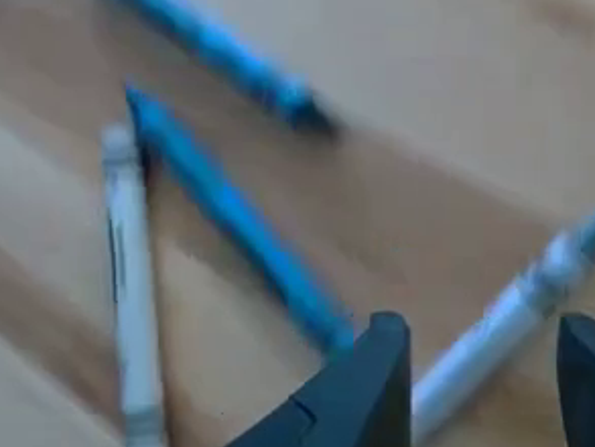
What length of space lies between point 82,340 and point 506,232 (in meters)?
0.104

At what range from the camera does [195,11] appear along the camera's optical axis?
17.1 cm

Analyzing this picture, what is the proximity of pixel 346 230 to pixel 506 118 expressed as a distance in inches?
1.63

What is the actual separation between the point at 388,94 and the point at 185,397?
0.081 metres

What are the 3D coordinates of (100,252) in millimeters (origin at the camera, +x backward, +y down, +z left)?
(-171, 7, 46)

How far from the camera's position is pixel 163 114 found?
0.539 ft

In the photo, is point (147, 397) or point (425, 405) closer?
point (425, 405)

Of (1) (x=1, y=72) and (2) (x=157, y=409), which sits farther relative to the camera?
(1) (x=1, y=72)

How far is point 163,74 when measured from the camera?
17.2cm

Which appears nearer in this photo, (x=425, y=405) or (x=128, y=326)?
(x=425, y=405)

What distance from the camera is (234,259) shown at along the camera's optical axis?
15.4cm

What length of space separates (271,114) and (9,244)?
7.9cm

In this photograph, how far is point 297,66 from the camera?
0.155 meters

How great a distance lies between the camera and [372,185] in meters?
0.141

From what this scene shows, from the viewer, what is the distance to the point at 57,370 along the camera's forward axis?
0.171m

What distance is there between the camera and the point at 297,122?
0.150 meters

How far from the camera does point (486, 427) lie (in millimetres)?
122

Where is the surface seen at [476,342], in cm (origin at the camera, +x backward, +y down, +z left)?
(-12.1, 2.3, -3.4)

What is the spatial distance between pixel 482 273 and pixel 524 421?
3.0 centimetres

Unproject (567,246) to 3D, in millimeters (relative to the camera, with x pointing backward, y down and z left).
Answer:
(-118, 4, -51)

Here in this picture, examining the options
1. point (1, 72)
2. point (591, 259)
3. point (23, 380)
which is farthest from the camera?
point (1, 72)

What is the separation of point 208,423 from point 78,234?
0.059 m

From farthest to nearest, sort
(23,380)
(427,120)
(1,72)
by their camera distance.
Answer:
(1,72)
(23,380)
(427,120)
